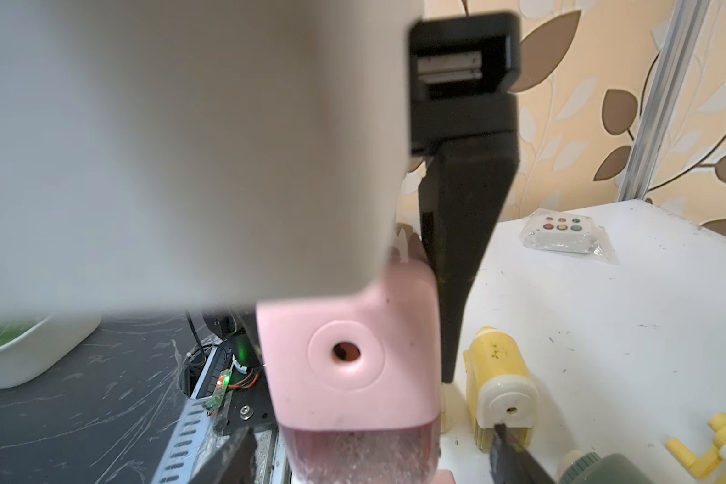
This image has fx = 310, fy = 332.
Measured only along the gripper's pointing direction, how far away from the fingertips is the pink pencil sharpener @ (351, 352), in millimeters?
8 millimeters
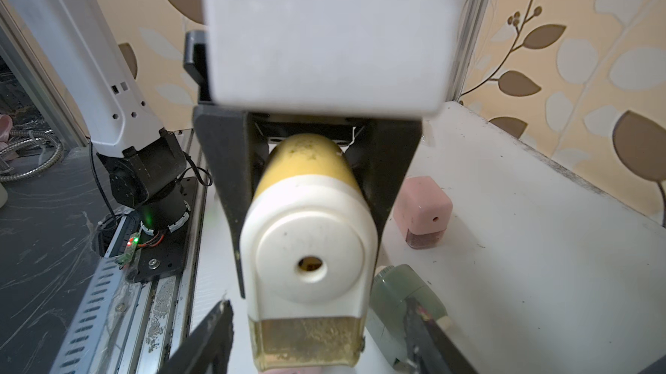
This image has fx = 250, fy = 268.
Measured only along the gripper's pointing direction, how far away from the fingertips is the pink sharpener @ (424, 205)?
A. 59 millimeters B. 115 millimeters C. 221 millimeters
C.
